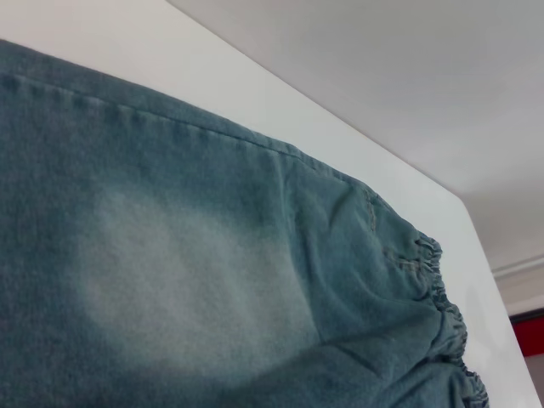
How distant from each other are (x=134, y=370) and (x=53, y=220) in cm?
7.2

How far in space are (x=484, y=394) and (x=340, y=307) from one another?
20.3 centimetres

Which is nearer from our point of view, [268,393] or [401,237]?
[268,393]

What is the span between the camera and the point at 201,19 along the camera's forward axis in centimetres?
37.7

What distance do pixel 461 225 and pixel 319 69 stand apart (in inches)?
16.01

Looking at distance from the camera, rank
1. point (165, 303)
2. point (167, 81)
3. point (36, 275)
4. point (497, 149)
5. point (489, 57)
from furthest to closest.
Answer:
point (497, 149) > point (489, 57) > point (167, 81) > point (165, 303) > point (36, 275)

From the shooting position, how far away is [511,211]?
89.1cm

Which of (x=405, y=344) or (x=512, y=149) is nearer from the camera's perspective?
(x=405, y=344)

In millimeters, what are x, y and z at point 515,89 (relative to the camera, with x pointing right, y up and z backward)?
(255, 119, -536)

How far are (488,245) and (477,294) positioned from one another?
439mm

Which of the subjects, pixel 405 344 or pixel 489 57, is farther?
pixel 489 57

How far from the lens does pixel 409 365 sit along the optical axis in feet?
1.152

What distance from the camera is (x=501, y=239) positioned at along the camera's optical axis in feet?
3.420

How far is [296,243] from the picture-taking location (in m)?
0.361

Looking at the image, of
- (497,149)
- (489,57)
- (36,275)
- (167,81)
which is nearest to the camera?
(36,275)

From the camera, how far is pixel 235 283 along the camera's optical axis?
294 mm

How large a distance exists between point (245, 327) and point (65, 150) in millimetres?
132

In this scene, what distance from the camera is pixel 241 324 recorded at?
0.937 feet

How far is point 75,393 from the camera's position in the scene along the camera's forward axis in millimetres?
197

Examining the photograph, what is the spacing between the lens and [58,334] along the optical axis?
0.201 m

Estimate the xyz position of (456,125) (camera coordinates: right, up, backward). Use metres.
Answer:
(0.212, 0.091, -0.585)

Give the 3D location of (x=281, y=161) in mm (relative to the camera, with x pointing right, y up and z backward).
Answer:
(11, 34, -387)
